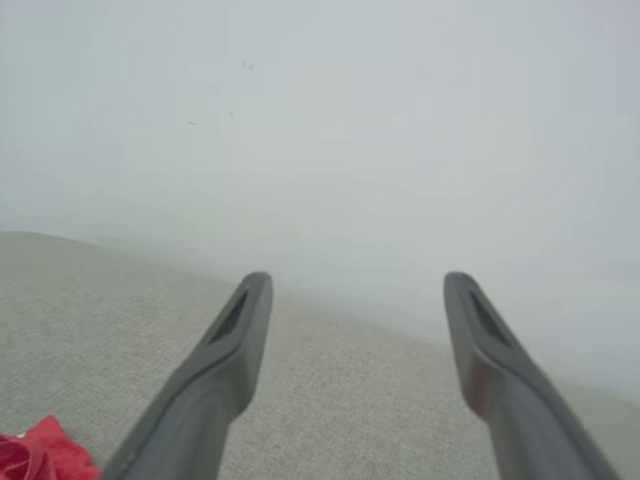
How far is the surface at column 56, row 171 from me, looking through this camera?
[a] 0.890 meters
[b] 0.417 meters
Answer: [a] 0.890 meters
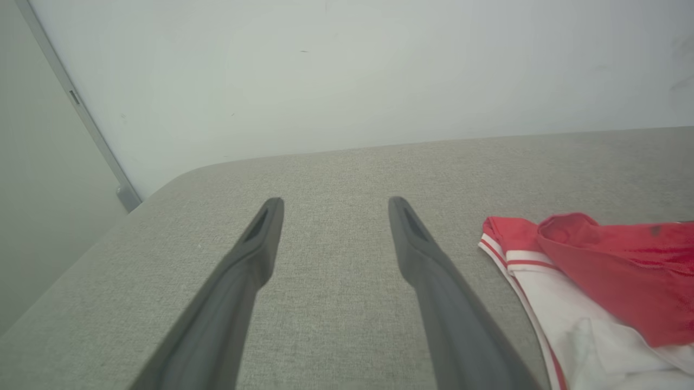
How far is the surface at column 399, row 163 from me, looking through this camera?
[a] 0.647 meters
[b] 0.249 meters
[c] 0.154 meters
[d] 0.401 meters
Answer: [d] 0.401 meters
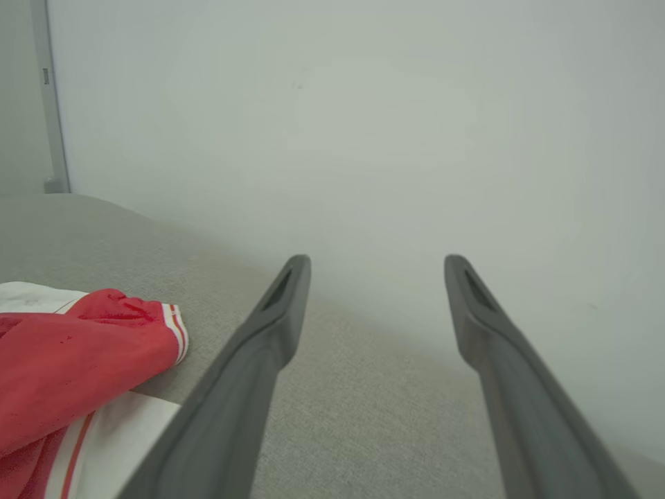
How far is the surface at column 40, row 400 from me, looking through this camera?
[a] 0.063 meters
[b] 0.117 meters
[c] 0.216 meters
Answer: [c] 0.216 meters
